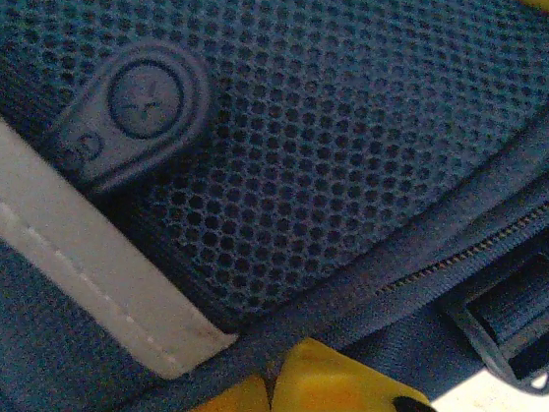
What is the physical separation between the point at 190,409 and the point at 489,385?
0.13 meters

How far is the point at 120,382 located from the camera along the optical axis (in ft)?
0.19

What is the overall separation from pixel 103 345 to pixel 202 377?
16 millimetres

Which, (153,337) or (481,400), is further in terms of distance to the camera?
(481,400)

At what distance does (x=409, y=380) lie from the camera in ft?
0.35

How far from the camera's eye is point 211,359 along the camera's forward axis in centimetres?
6.0

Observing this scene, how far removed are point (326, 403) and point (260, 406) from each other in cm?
1.6

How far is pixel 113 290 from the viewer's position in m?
0.06

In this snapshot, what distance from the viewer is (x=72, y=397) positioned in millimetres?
60

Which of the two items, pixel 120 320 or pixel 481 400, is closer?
pixel 120 320

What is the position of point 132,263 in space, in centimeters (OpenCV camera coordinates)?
(-2.1, 0.8, 5.6)

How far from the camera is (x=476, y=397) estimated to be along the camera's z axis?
139mm

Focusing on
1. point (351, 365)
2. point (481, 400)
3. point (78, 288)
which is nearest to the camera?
point (78, 288)

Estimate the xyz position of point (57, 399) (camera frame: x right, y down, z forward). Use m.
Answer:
(-0.035, 0.031, 0.060)

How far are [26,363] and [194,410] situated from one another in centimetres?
2.8

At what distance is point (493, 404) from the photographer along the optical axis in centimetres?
13.8

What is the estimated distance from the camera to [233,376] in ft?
0.20

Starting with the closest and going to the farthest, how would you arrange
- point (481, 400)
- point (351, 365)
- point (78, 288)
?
1. point (78, 288)
2. point (351, 365)
3. point (481, 400)

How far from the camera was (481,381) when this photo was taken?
140 millimetres

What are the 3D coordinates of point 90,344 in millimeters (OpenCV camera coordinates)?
(-29, 22, 59)

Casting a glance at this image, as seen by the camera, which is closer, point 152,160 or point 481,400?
point 152,160

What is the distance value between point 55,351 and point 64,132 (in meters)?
0.03

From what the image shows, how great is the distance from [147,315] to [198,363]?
0.037ft
